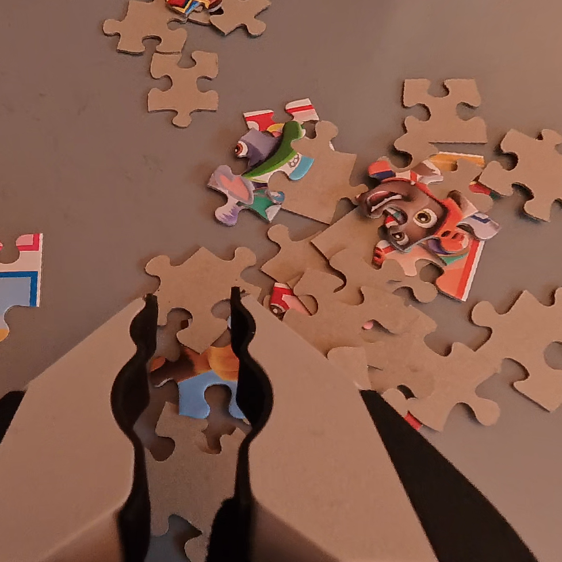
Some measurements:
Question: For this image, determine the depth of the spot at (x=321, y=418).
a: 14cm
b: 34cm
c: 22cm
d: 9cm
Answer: d: 9cm

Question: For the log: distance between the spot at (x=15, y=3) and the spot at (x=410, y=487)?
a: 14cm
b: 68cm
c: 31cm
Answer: c: 31cm

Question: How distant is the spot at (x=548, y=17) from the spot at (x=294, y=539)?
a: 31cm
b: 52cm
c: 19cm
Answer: a: 31cm

